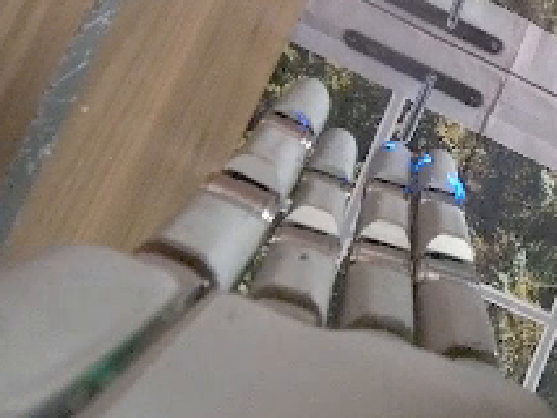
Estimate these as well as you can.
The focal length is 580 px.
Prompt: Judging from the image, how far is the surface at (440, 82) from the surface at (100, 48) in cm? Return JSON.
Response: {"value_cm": 29.8}

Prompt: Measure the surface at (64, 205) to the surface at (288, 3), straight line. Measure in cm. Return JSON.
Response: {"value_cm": 23.3}

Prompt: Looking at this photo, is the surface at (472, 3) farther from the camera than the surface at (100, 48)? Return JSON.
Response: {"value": true}

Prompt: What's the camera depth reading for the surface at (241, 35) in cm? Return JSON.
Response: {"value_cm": 39.1}

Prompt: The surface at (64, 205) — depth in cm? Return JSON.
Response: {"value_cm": 28.8}

